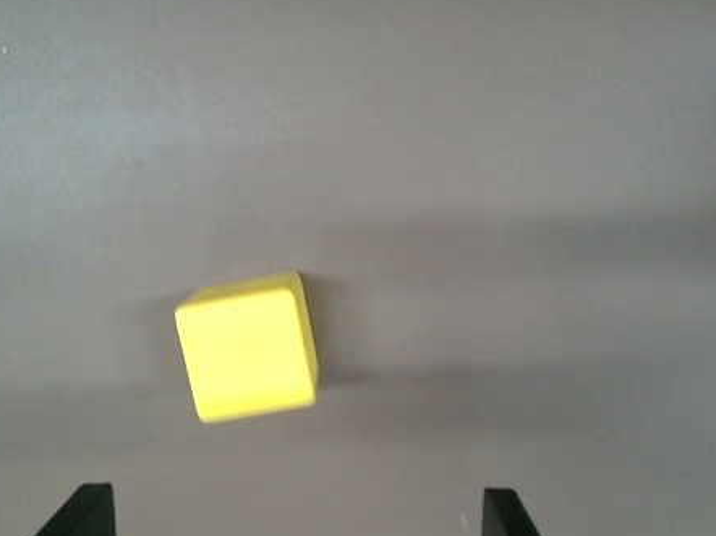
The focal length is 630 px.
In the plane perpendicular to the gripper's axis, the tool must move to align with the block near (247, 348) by 2.8 cm to the left and 2.0 cm up.
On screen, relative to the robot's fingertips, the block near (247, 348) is higher.
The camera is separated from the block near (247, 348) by 25.4 cm.
